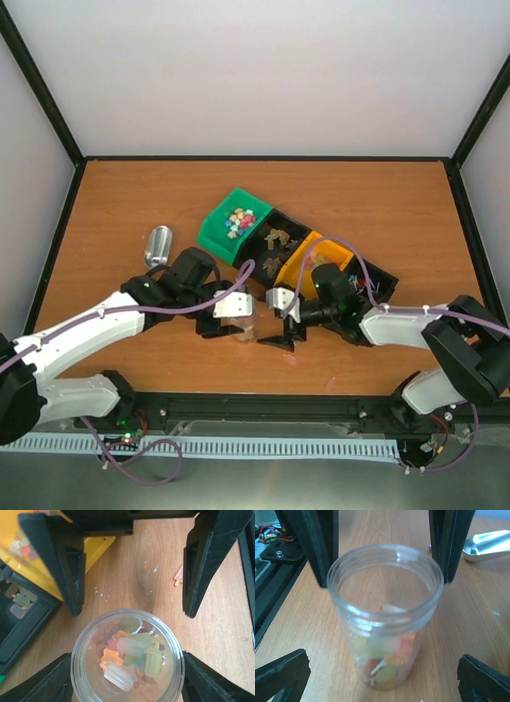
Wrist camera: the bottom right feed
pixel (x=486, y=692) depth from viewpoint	6.7 cm.
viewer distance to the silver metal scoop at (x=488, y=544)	31.3 cm.
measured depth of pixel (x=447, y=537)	7.9 cm.
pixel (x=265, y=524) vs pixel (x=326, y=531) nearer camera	Pixel (x=326, y=531).
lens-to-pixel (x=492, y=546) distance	30.8 cm.
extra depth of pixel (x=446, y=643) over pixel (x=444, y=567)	11.9 cm.
